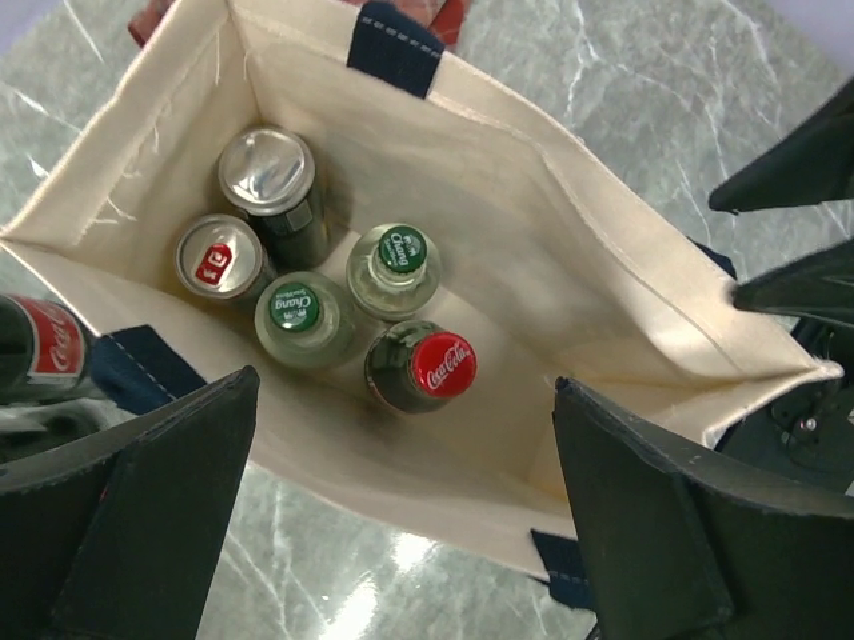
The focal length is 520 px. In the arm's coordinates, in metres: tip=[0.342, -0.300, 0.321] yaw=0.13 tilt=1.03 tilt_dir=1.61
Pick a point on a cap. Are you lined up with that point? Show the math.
Cap: pixel (443, 359)
Where the gripper would land if it went straight down: (379, 392)
Error right in the picture ≈ 0.022 m
Error up in the picture ≈ 0.011 m
Picture right, in the arm's axes = (cos(yaw), sin(yaw)) = (cos(0.13), sin(0.13)) = (0.992, 0.130)
Picture up, in the arm's axes = (-sin(yaw), cos(yaw)) = (-0.130, 0.992)
Move = error right · picture right + error up · picture up = 0.022 · (0.992, 0.130) + 0.011 · (-0.130, 0.992) = (0.020, 0.014) m
Target = tip + move = (0.342, -0.300) + (0.020, 0.014) = (0.362, -0.286) m
Distance to move = √(0.020² + 0.014²) = 0.024 m
Lined up (within 0.02 m)? 0.024 ≥ 0.02, so no
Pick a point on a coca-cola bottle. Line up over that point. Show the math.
Coca-cola bottle: pixel (46, 340)
Where the gripper would land if it went straight down: (379, 392)
Error right in the picture ≈ -0.175 m
Error up in the picture ≈ 0.024 m
Picture right, in the arm's axes = (cos(yaw), sin(yaw)) = (cos(0.13), sin(0.13)) = (0.992, 0.130)
Picture up, in the arm's axes = (-sin(yaw), cos(yaw)) = (-0.130, 0.992)
Move = error right · picture right + error up · picture up = -0.175 · (0.992, 0.130) + 0.024 · (-0.130, 0.992) = (-0.177, 0.001) m
Target = tip + move = (0.342, -0.300) + (-0.177, 0.001) = (0.165, -0.299) m
Distance to move = √((-0.177)² + 0.001²) = 0.177 m
Lined up before moving (within 0.02 m)? 0.177 ≥ 0.02, so no
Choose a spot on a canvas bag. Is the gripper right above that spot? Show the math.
Canvas bag: pixel (570, 280)
Where the gripper would land if it went straight down: (379, 392)
Error right in the picture ≈ 0.118 m
Error up in the picture ≈ 0.070 m
Picture right, in the arm's axes = (cos(yaw), sin(yaw)) = (cos(0.13), sin(0.13)) = (0.992, 0.130)
Picture up, in the arm's axes = (-sin(yaw), cos(yaw)) = (-0.130, 0.992)
Move = error right · picture right + error up · picture up = 0.118 · (0.992, 0.130) + 0.070 · (-0.130, 0.992) = (0.108, 0.085) m
Target = tip + move = (0.342, -0.300) + (0.108, 0.085) = (0.450, -0.215) m
Distance to move = √(0.108² + 0.085²) = 0.137 m
Lined up (within 0.02 m)? 0.137 ≥ 0.02, so no
